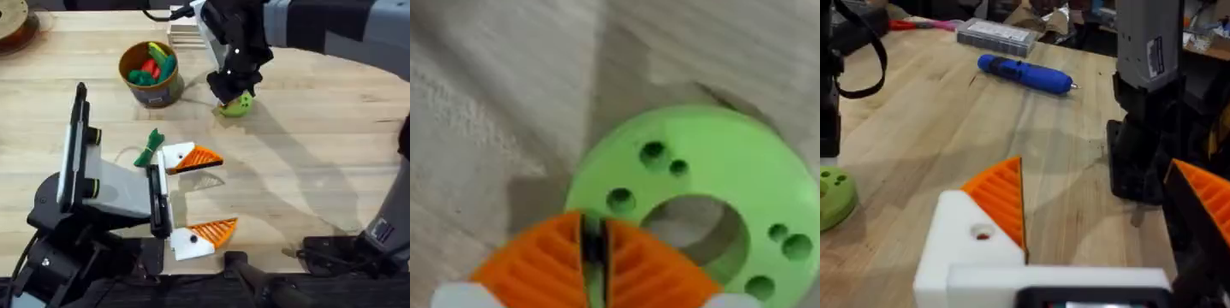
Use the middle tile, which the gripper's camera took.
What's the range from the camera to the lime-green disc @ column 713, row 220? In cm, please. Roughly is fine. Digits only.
22
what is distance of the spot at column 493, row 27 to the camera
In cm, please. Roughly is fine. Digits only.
20
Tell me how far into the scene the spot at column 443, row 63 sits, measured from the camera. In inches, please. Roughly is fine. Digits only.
8
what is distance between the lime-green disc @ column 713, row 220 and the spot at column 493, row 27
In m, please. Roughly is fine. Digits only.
0.10
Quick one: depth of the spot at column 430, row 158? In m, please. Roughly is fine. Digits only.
0.21
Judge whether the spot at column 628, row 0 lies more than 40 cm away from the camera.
no
